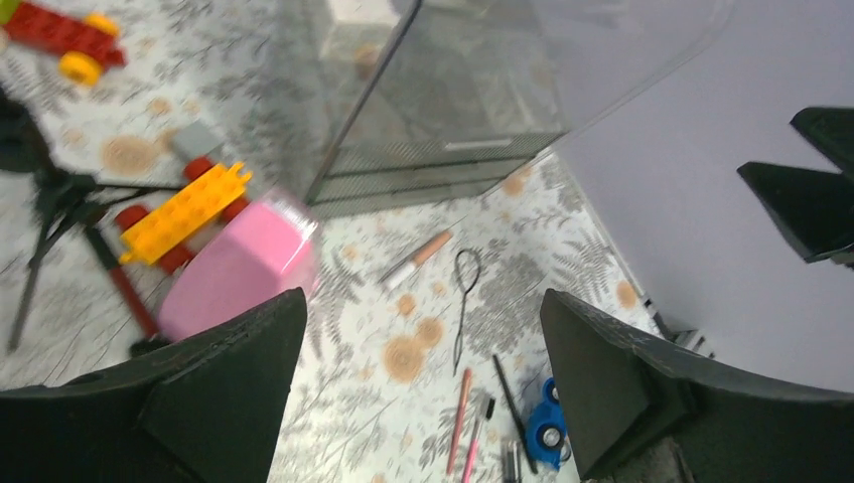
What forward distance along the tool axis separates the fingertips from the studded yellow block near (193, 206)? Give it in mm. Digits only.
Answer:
172
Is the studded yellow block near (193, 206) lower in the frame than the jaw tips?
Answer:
no
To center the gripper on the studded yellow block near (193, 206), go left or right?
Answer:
left
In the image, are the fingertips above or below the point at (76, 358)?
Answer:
above
